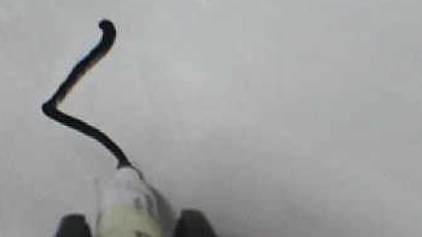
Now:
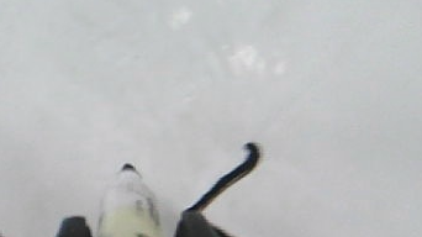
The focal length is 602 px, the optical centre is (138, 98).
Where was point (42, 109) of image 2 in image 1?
out of view
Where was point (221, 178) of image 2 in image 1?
[77, 64]
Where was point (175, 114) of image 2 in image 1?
out of view
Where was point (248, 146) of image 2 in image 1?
[102, 24]
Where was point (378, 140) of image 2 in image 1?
[228, 0]
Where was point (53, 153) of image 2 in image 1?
out of view
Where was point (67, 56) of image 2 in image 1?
out of view
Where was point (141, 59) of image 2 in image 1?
out of view
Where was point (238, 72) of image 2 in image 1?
out of view
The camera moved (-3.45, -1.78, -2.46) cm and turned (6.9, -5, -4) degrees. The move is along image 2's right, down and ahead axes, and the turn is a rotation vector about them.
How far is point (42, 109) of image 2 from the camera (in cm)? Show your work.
Same point in image 1: out of view, so can't triangulate
Depth ≈ 29.0 cm
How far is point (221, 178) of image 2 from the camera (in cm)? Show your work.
Same point in image 1: (77, 64)
Lens distortion: small
Without the rotation = (77, 64) rotated by (-6.9, 5, 4) degrees = (130, 134)
Shift in x = 130 − 221 = -91 px
Pixels from centre = 130 − 138 = -8 px
Depth = (focal length × move right − pixels from centre × move ahead) / shift = (602 × (-3.45) − (-8) × (-2.46)) / (-91) = (-2076.9 − 19.68) / (-91) = -2096.58 / (-91) = 23.0 cm
